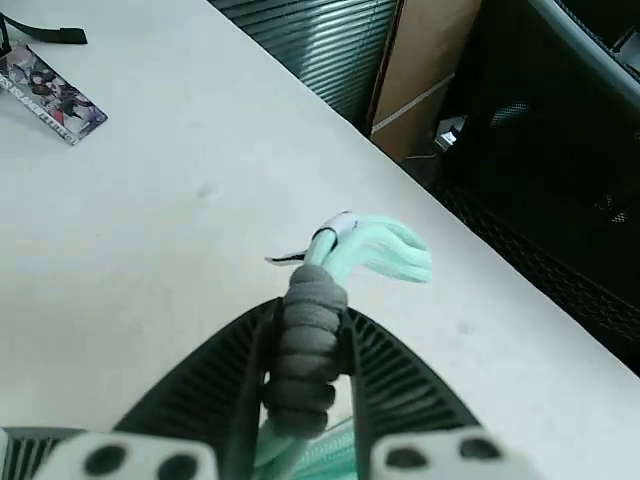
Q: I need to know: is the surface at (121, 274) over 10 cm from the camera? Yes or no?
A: yes
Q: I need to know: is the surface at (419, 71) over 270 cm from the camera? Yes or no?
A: no
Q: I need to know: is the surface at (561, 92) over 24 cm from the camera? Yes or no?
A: yes
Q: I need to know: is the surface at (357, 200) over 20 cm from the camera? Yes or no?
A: yes
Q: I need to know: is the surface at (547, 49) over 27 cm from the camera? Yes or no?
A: yes
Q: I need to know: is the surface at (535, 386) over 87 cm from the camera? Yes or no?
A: no
